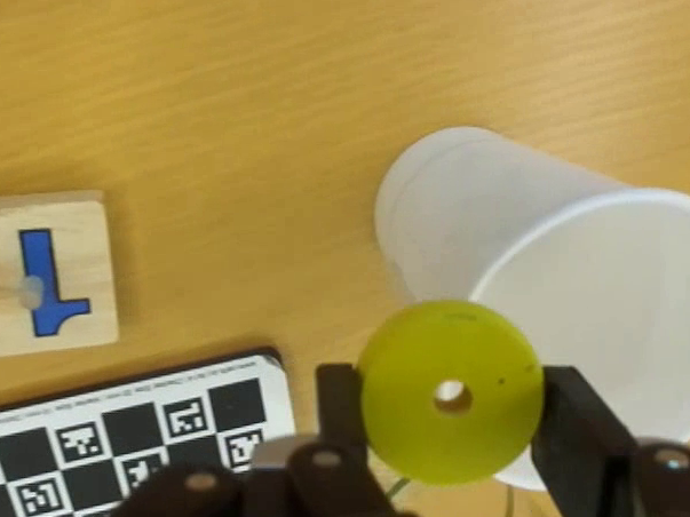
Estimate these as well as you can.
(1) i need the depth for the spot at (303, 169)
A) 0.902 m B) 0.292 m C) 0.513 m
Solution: B
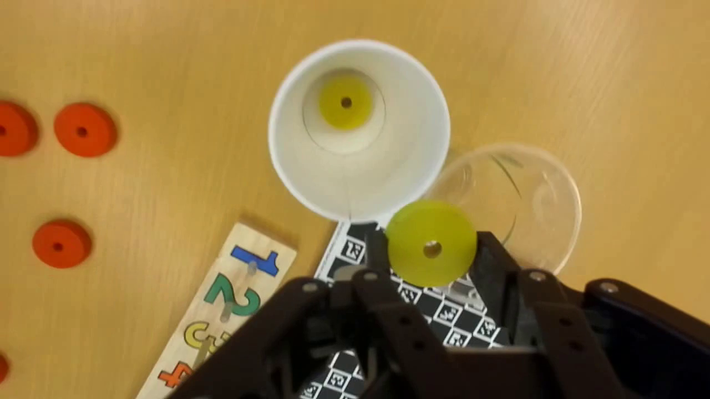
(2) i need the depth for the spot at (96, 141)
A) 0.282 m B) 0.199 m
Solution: A
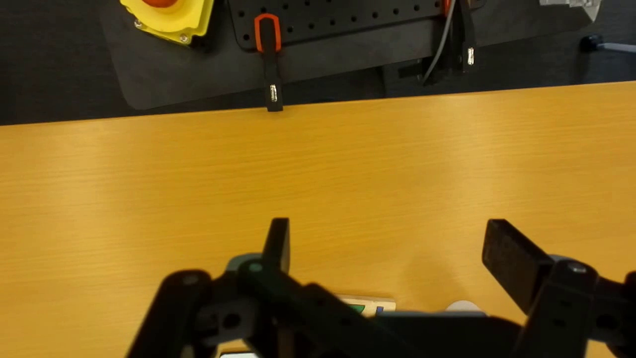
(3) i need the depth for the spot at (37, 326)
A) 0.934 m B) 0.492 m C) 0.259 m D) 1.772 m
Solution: B
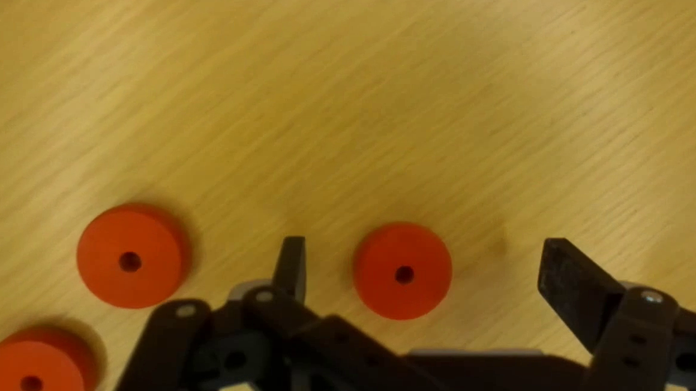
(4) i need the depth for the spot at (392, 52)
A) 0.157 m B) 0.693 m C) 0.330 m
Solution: A
